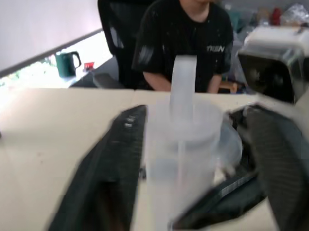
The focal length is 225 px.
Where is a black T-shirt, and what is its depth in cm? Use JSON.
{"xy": [185, 39], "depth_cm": 88.9}
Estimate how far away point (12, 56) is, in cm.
89.9
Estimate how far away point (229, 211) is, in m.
0.102
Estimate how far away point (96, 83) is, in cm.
94.6
